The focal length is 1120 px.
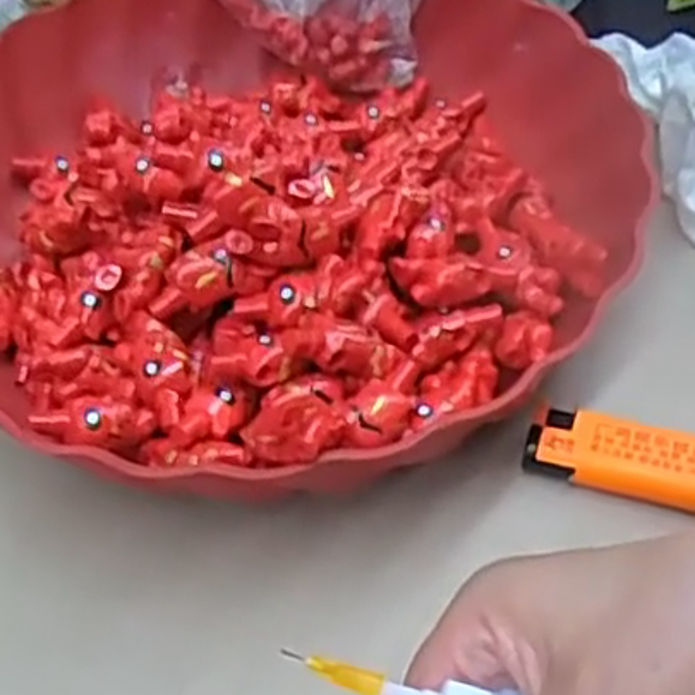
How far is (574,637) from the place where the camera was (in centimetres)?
23.8

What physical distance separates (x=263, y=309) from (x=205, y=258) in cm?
2.2

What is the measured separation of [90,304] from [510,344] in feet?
0.426

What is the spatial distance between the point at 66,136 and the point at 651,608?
314mm

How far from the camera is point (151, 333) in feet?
1.101

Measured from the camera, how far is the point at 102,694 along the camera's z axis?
12.02 inches

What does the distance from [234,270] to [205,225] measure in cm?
1.6

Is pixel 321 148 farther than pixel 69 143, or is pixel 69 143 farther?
pixel 69 143

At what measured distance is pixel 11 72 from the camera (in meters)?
0.440

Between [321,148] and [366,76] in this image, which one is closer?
[321,148]

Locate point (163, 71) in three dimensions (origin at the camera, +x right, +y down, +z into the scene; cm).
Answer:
(-7.3, -11.0, 47.4)

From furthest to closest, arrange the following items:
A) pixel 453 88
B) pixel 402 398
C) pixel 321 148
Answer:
pixel 453 88, pixel 321 148, pixel 402 398

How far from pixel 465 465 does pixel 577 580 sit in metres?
0.097

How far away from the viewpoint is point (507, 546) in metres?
0.331

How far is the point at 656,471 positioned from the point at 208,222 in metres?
0.153

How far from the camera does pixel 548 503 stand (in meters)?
0.337

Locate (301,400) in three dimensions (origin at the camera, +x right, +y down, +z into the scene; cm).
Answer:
(-1.3, 1.6, 32.5)

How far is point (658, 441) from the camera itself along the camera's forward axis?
0.336 metres

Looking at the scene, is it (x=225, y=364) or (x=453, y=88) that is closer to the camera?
(x=225, y=364)

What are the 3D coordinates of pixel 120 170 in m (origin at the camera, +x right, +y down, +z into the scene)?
(-0.073, -0.056, 0.377)

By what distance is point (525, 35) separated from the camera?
1.415ft

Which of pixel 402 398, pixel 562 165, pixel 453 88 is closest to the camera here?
pixel 402 398

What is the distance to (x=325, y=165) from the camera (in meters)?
0.360
